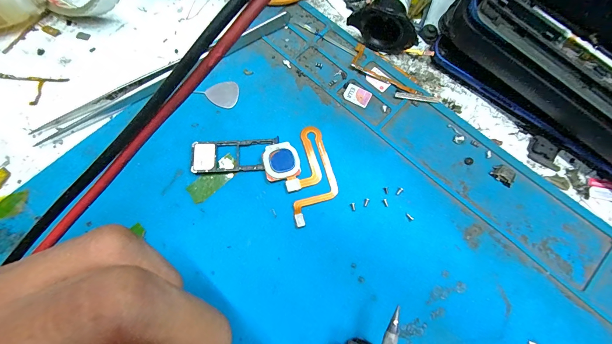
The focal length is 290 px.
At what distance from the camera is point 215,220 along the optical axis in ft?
0.41

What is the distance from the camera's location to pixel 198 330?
62 millimetres

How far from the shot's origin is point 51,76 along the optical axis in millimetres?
146

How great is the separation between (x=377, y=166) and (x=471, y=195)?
0.04 meters

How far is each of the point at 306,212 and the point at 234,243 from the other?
0.03 metres

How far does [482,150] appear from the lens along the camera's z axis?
0.434 feet

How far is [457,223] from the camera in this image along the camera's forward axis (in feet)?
0.40

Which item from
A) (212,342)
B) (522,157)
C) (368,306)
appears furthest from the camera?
(522,157)

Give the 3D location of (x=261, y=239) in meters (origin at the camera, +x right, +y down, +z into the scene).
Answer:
(-0.019, 0.028, 0.121)

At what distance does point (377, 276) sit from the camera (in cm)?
11.6

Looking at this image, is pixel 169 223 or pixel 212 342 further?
pixel 169 223

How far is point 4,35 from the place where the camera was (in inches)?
5.91

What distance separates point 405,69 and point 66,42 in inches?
6.94

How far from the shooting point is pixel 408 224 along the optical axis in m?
0.12

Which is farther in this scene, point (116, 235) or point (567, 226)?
point (567, 226)

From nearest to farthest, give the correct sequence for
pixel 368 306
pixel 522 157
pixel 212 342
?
pixel 212 342, pixel 368 306, pixel 522 157

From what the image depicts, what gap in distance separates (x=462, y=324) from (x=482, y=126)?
8.7 centimetres

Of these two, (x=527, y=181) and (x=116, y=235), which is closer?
(x=116, y=235)

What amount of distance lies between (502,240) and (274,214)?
0.310 ft

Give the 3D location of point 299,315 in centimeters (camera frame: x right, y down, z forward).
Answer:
(-0.3, 5.5, 11.2)

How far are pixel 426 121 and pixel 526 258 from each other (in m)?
0.07

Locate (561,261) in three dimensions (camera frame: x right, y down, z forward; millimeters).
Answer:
(103, 36, 118)

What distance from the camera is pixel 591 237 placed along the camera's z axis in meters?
0.12
